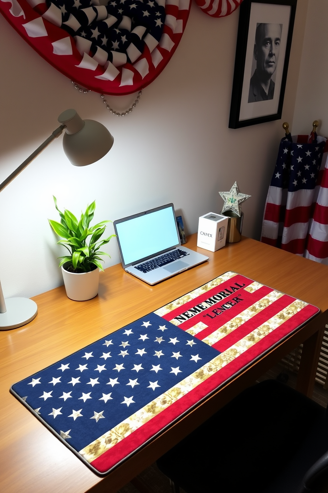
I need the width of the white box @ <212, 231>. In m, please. Approximately 0.121 metres.
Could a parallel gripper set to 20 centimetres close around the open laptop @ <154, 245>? no
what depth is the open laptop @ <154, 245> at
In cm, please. I'd say 271.9 centimetres.
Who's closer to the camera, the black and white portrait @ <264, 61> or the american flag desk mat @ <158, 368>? The american flag desk mat is nearer the lens.
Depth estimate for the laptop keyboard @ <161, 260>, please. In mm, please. I'd say 2689 millimetres.
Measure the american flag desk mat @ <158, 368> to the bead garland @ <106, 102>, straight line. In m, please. About 0.991 metres.
